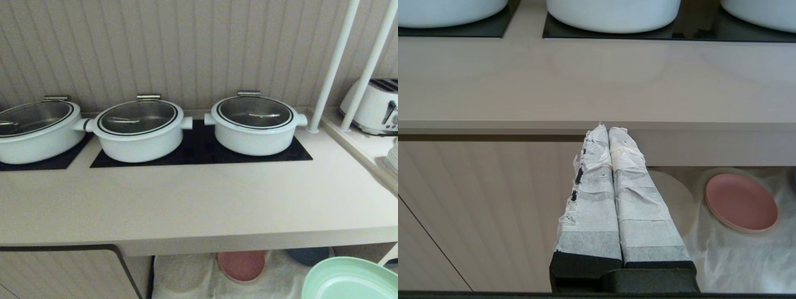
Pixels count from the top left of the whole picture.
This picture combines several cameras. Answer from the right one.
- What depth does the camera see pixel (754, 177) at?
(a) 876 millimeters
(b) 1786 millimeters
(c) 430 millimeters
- a
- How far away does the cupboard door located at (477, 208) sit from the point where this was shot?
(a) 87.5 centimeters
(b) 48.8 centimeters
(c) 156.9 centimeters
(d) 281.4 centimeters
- b
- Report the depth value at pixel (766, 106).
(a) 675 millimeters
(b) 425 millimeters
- b
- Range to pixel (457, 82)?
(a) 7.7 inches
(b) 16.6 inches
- b
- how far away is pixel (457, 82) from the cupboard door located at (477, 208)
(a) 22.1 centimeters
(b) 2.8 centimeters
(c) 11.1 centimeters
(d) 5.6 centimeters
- a
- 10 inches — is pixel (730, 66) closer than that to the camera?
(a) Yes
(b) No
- b
